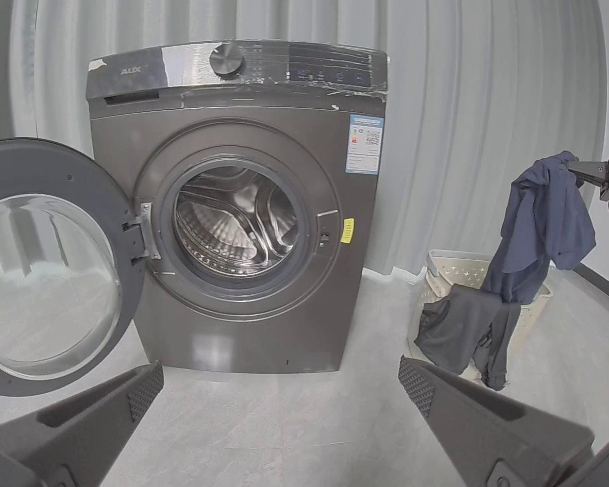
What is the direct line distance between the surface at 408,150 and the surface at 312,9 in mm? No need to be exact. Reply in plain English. Measured in 3D, the distance from the surface at 408,150 to the surface at 312,9 is 690 millimeters.
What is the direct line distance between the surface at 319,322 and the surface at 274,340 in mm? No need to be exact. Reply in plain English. Measured in 3D, the distance from the surface at 319,322 to the surface at 274,340 is 129 millimeters.
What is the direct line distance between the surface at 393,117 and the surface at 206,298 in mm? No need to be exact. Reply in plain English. Measured in 3D, the distance from the surface at 393,117 to the surface at 206,298 is 1023 millimeters.
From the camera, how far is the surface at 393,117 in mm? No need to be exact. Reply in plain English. Relative to the camera, the surface at 393,117 sits at a depth of 1005 millimeters.
